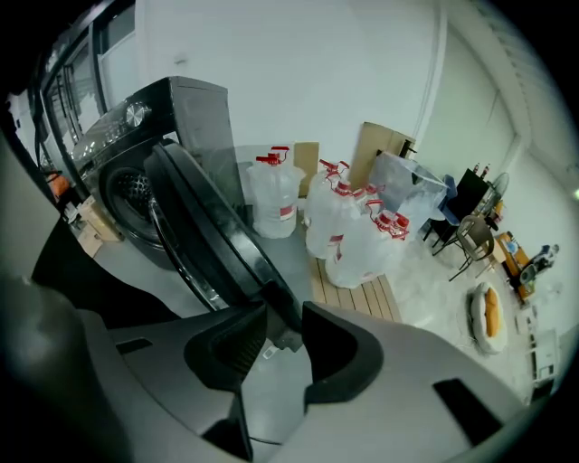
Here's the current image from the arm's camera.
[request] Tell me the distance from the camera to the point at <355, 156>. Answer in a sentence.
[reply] The distance from the camera to the point at <355, 156> is 101.3 cm.
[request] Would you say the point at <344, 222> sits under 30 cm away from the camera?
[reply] Nope
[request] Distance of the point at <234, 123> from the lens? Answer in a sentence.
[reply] Relative to the camera, the point at <234, 123> sits at a depth of 79.1 cm.
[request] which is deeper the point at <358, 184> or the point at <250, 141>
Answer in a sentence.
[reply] Ranking the point at <358, 184> and the point at <250, 141> by depth, the farther comes out as the point at <358, 184>.
